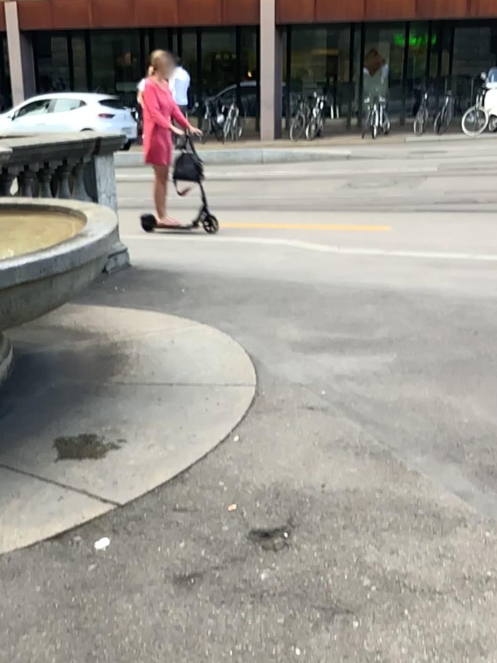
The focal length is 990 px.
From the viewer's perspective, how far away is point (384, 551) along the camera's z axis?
324 cm

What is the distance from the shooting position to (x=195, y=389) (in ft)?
15.9

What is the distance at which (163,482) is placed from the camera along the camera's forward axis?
12.4 ft

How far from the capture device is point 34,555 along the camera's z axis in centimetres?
320

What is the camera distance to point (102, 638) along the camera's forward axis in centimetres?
272

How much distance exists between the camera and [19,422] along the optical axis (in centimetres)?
438

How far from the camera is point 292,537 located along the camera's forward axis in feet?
11.0
